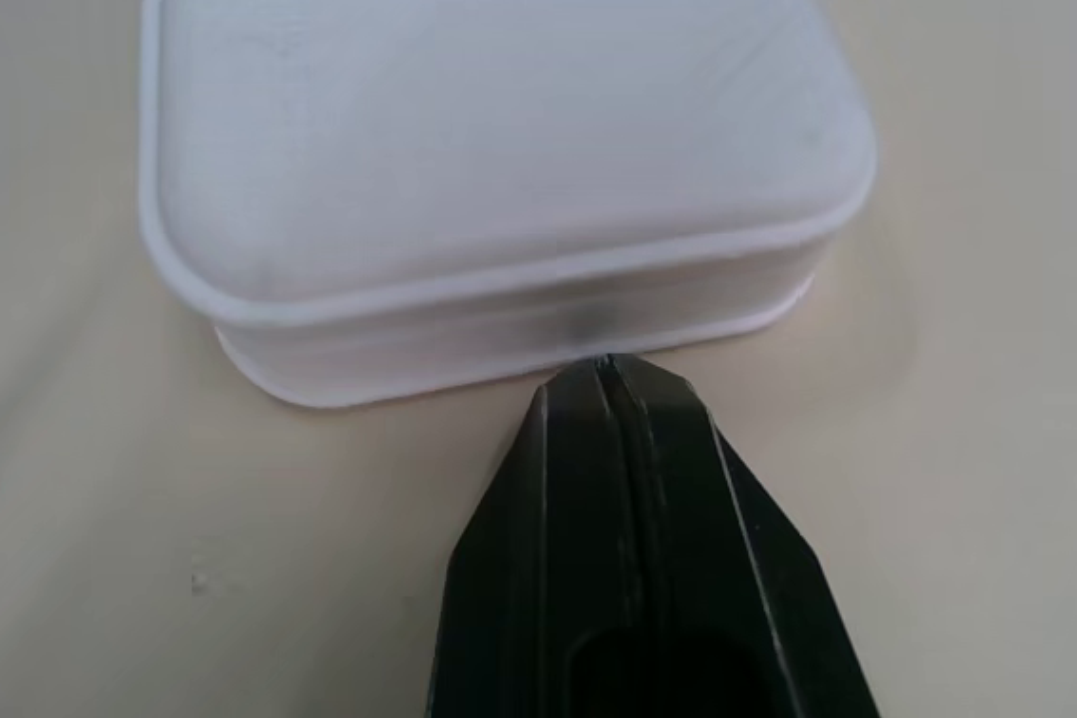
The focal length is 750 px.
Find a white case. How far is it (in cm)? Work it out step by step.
Pixel: (487, 122)
Edges: (143, 136), (872, 136)
Apparent span = 872 - 143 = 729 px
Physical span ≈ 8.5 cm
Depth = focal length · physical span / apparent span = 750 · 8.5 / 729 = 8.7 cm
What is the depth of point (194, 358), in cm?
10.5
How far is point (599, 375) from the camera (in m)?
0.08
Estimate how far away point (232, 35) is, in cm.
9.1
